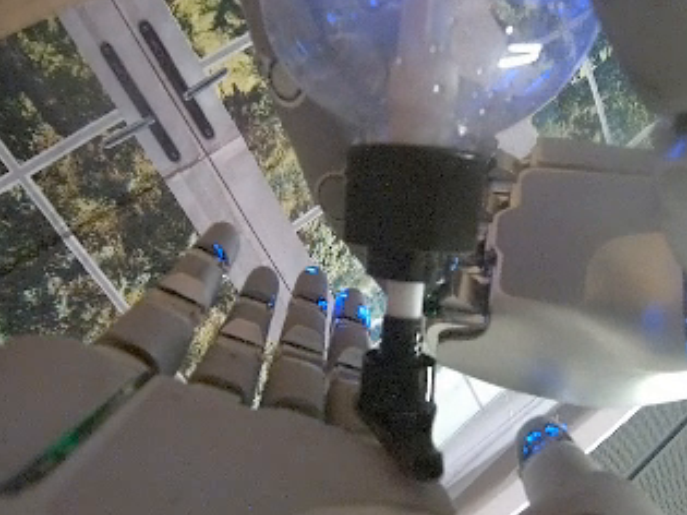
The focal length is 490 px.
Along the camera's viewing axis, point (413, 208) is 11.3 cm out.
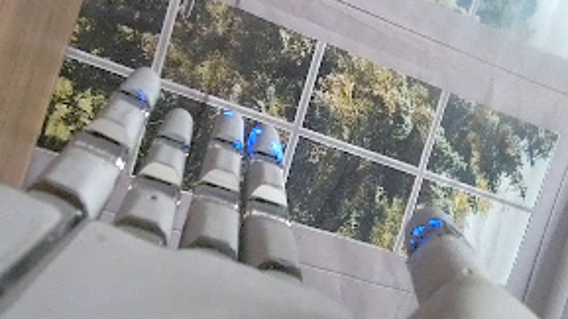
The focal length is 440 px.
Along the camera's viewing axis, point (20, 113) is 43.8 cm out.
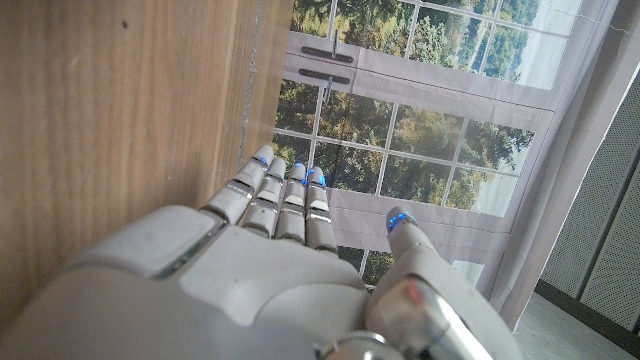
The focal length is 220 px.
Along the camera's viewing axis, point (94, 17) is 9.0 cm out.
